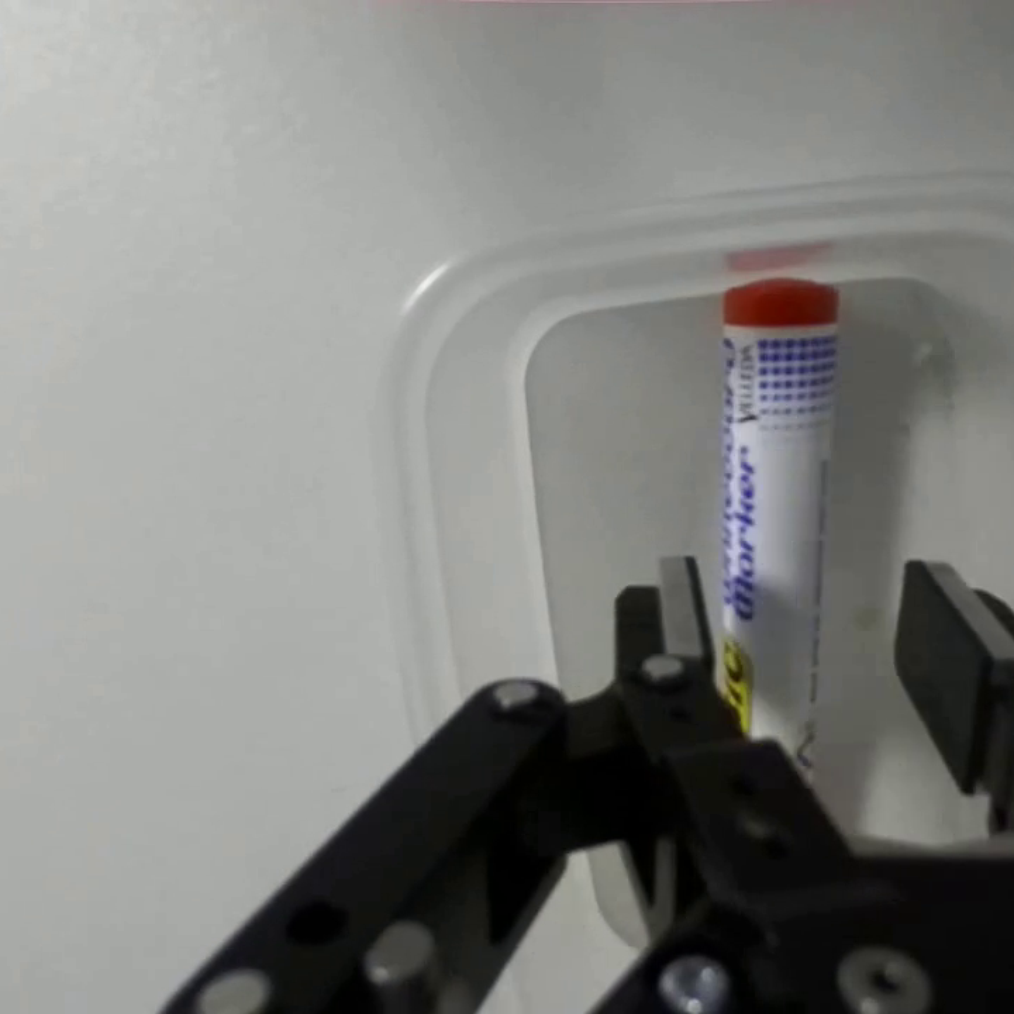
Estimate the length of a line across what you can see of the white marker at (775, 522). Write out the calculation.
True size ≈ 1.8 cm
Edges: (721, 521), (824, 523)
Apparent size = sqrt((824 - 721)^2 + (523 - 521)^2) = 103 px
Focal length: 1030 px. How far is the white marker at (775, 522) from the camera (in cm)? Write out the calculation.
Distance = focal length * true size / apparent size = 1030 * 1.8 / 103 = 18.0 cm
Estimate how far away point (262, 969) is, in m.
0.083
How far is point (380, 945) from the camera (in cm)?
8.5
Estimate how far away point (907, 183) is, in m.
0.189
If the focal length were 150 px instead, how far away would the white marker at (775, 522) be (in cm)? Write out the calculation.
Distance = focal length * true size / apparent size = 150 * 1.8 / 103 = 2.6 cm
